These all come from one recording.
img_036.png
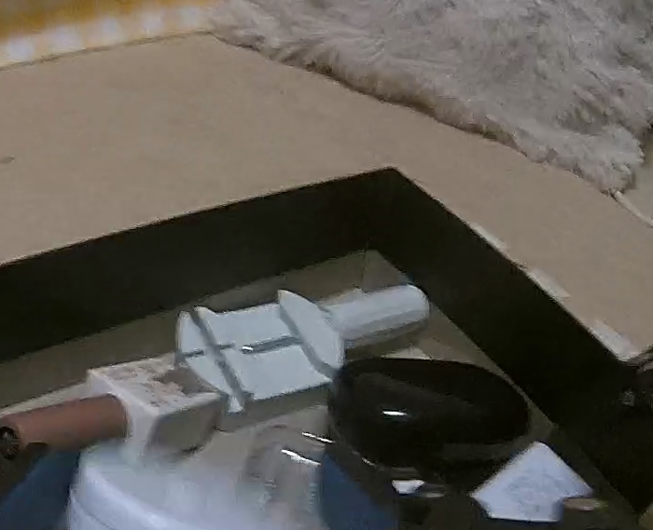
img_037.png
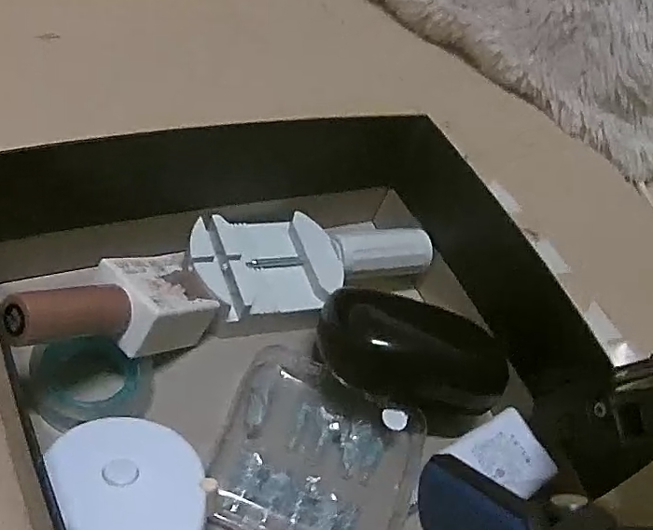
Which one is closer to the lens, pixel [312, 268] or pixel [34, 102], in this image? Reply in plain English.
Of pixel [34, 102] and pixel [312, 268], the one nearer the lens is pixel [312, 268].
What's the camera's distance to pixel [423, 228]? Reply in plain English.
Pixel [423, 228] appears at a camera distance of 0.315 meters.
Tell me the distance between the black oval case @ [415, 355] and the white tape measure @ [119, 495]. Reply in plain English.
The black oval case @ [415, 355] and the white tape measure @ [119, 495] sit about 0.113 meters from each other.
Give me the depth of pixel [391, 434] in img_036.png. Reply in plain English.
The depth of pixel [391, 434] in img_036.png is 0.226 meters.
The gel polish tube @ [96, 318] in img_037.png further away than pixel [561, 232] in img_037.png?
No
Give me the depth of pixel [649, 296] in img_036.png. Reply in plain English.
The picture puts pixel [649, 296] in img_036.png at a depth of 0.396 meters.
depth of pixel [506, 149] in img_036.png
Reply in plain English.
The depth of pixel [506, 149] in img_036.png is 0.500 meters.
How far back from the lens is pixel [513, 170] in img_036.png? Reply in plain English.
The camera sees pixel [513, 170] in img_036.png at a depth of 0.480 meters.
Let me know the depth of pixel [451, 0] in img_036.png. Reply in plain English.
The depth at pixel [451, 0] in img_036.png is 0.462 meters.
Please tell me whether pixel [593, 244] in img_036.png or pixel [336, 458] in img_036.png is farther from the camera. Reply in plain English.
Between pixel [593, 244] in img_036.png and pixel [336, 458] in img_036.png, the more distant from the lens is pixel [593, 244] in img_036.png.
